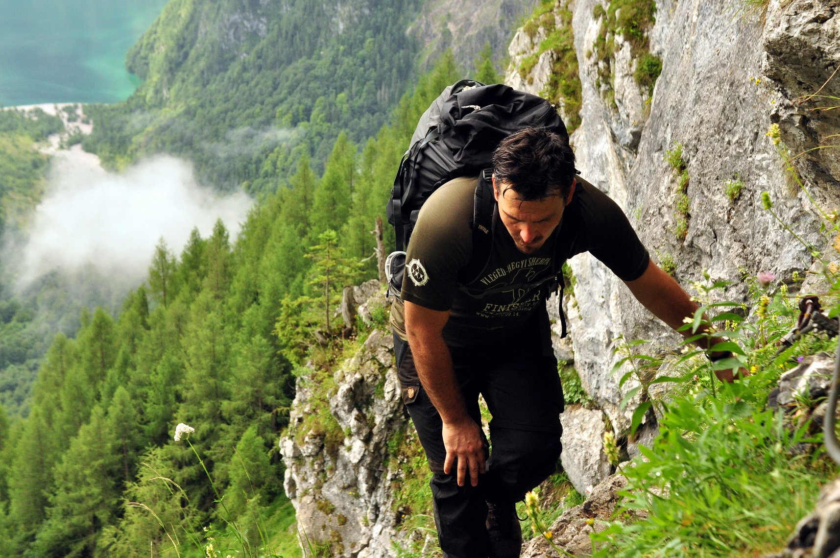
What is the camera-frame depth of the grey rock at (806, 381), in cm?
206.8
